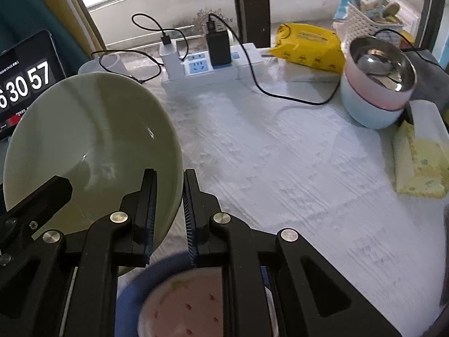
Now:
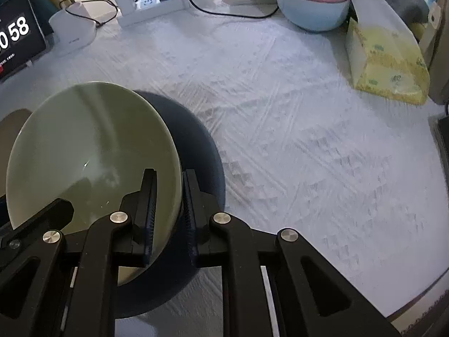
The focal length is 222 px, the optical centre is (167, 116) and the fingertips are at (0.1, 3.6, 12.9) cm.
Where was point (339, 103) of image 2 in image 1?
[383, 209]
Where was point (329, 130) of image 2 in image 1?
[373, 238]
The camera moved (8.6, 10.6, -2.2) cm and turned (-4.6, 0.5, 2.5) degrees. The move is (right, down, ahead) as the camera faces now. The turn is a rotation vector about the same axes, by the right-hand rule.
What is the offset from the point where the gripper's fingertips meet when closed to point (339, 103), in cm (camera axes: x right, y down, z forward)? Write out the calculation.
Match in image 1: (383, 209)
Lens distortion: too large to triangulate
Depth ~ 18.8 cm
Right of the camera ~ 18.7 cm
Down from the camera ~ -1.4 cm
From the fingertips = (right, down, depth) - fingertips = (18.7, -1.4, 18.8) - (0.1, 3.6, 12.9) = (18.6, -5.0, 5.9) cm
Between the fingers? no
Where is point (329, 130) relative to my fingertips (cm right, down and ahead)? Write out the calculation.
Match in image 1: (373, 238)
Lens distortion: too large to triangulate
Depth ~ 17.7 cm
Right of the camera ~ 16.0 cm
Down from the camera ~ 1.4 cm
From the fingertips = (right, down, depth) - fingertips = (16.0, 1.4, 17.7) - (0.1, 3.6, 12.9) = (15.9, -2.2, 4.8) cm
Between the fingers? no
